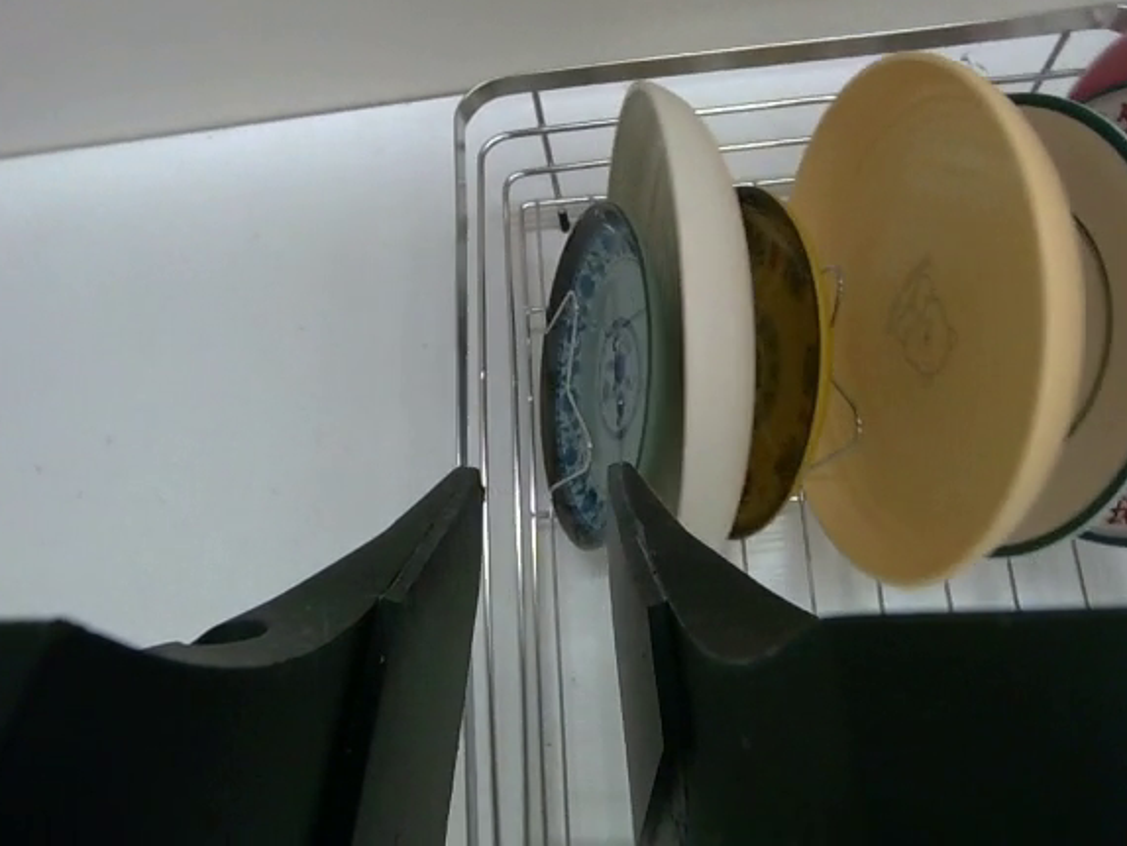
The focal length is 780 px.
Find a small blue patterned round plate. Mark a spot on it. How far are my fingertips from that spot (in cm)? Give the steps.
Where the fingertips would meet: at (544, 481), depth ≈ 14.9 cm
Small blue patterned round plate: at (595, 354), depth ≈ 36.2 cm
Forward = object depth - fingertip depth = 36.2 - 14.9 = 21.3 cm
Right of the fingertips ≈ 1.7 cm
Down from the fingertips ≈ -3.1 cm
Total distance = √(forward² + right² + down²) = √(21.3² + 1.7² + (-3.1)²) = 21.6 cm
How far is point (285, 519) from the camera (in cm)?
42.1
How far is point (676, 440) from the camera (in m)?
0.236
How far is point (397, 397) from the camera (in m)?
0.433
